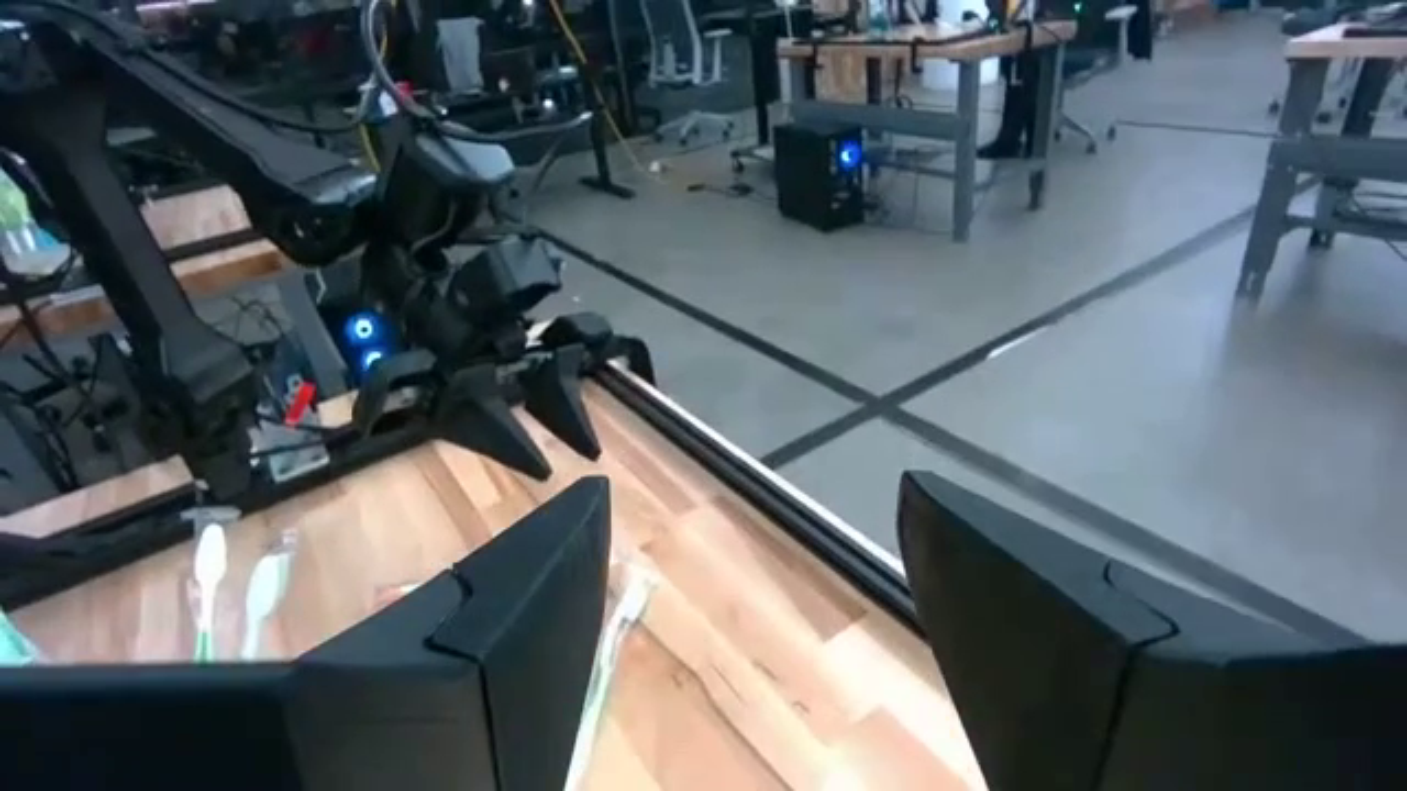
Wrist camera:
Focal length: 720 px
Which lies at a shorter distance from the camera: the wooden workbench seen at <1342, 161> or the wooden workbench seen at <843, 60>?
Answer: wooden workbench seen at <1342, 161>
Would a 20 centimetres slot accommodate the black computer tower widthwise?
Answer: no
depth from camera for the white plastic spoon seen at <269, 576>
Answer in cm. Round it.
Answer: 59
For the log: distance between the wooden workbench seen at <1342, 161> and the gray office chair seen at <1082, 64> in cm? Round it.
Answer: 177
